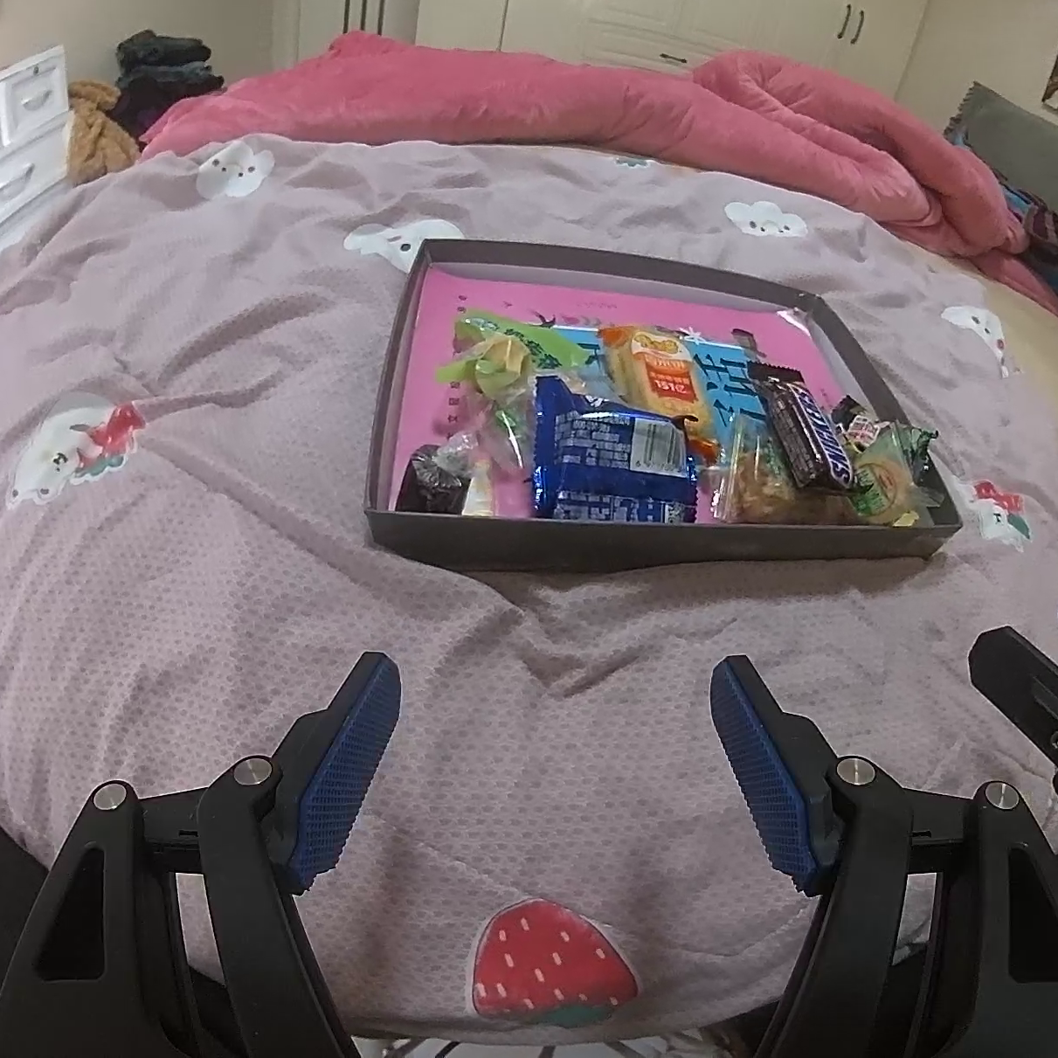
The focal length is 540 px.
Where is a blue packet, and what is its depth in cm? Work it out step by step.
Position in the image: (607, 460)
Edge pixels: (533, 446), (688, 450)
Apparent span = sqrt((688 - 533)**2 + (450 - 446)**2) = 155 px
Actual span ~ 6.4 cm
Depth = focal length * actual span / apparent span = 540 * 6.4 / 155 = 22.3 cm
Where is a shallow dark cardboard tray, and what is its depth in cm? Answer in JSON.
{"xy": [438, 539], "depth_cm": 19.6}
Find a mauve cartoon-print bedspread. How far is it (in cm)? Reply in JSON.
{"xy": [127, 567], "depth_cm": 17.5}
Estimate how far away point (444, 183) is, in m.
0.412
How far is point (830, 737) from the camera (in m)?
0.190
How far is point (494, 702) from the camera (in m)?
0.183
